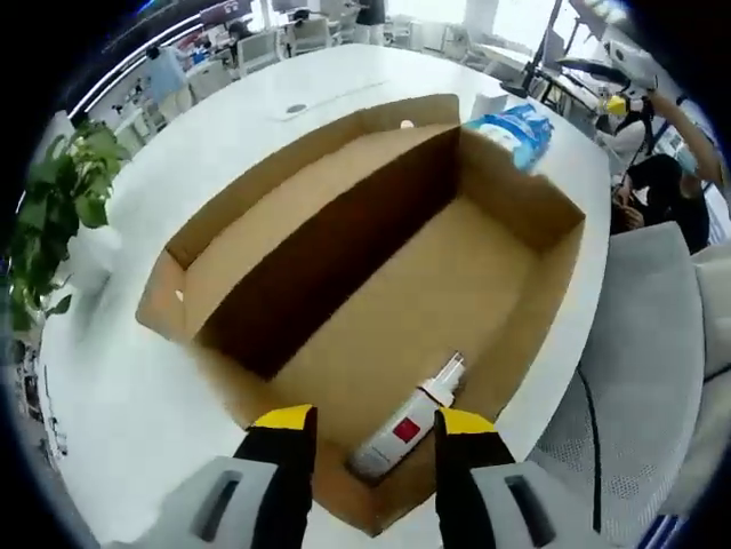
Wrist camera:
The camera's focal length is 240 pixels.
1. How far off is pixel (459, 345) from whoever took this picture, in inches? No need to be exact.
It's about 8 in away.
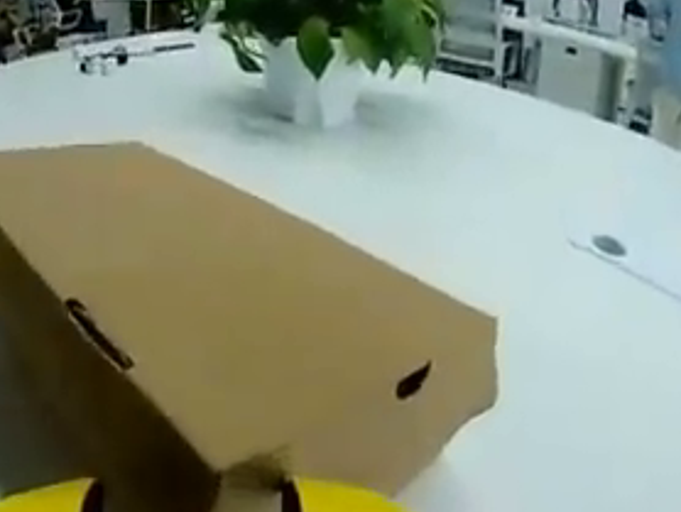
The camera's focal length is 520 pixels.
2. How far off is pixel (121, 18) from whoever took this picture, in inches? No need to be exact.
It's about 210 in away.
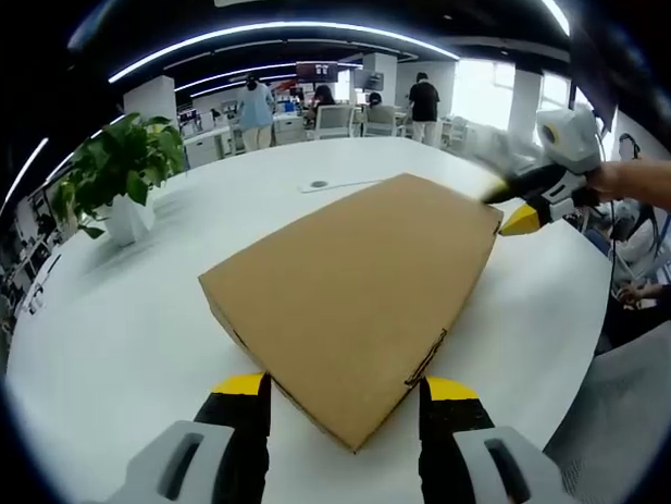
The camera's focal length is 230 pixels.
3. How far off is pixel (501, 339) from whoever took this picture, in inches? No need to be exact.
It's about 8 in away.
